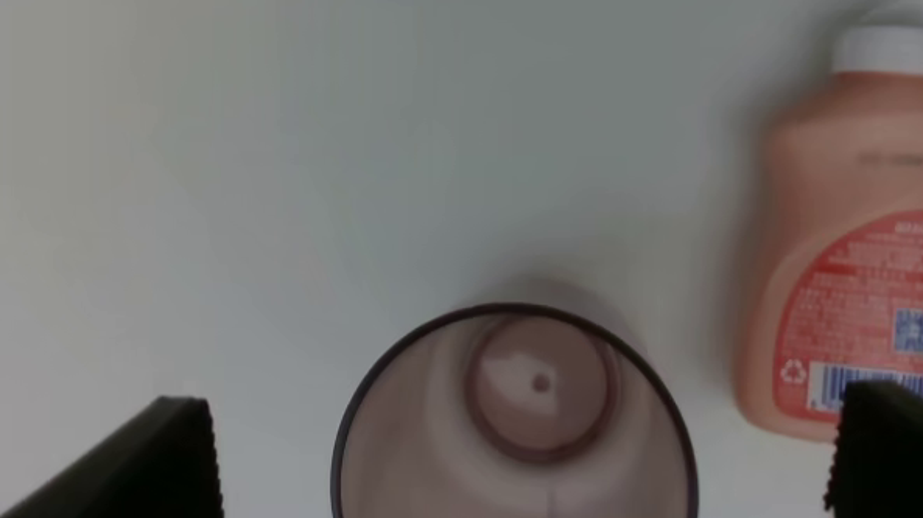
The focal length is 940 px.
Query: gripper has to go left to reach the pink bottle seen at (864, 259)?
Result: no
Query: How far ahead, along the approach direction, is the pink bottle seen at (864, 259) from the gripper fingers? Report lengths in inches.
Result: About 4.3 inches.
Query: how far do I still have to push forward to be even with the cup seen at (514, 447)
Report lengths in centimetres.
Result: 12.4 centimetres from the fingertips.
